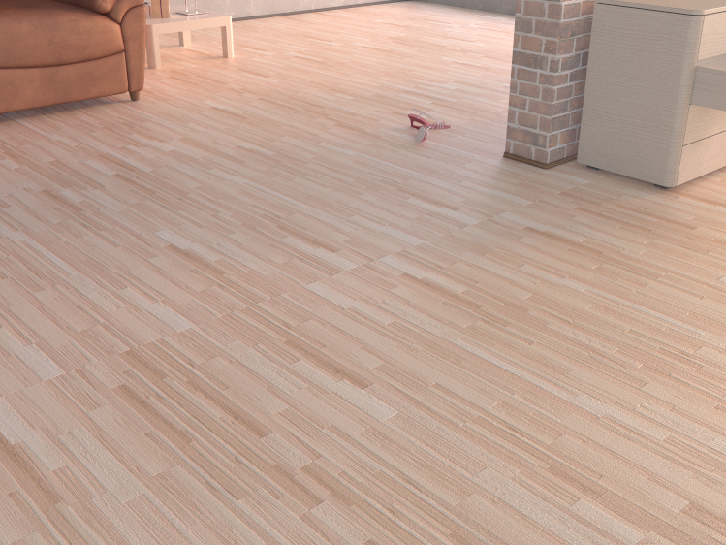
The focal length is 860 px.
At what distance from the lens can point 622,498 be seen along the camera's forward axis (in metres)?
1.52

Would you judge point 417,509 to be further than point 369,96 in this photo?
No

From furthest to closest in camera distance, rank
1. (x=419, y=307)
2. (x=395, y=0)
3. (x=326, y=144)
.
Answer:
(x=395, y=0)
(x=326, y=144)
(x=419, y=307)

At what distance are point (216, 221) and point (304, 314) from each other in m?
0.71

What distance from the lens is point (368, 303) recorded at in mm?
2212

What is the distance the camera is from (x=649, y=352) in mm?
1985

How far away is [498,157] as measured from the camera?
334 cm

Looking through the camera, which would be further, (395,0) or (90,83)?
(395,0)

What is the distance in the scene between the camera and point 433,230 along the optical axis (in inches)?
105

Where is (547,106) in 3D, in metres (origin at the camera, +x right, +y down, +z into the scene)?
(0.67, -0.61, 3.13)

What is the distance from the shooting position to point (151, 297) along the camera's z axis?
2240 millimetres

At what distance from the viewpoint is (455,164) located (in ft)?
10.7

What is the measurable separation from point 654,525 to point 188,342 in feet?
3.62

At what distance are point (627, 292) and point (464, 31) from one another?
410 cm

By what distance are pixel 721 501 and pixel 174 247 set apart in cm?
164

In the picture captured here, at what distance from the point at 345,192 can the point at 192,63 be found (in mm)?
2361

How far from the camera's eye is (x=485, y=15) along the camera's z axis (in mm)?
6682

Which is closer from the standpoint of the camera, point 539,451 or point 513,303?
point 539,451

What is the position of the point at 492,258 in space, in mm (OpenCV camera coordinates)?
(374, -40, 2470)

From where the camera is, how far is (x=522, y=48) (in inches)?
124

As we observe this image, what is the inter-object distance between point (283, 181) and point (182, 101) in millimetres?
1309

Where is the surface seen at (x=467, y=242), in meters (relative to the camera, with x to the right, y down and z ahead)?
(0.31, -0.09, 2.57)

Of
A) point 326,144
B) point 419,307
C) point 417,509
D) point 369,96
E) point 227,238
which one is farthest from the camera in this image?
point 369,96
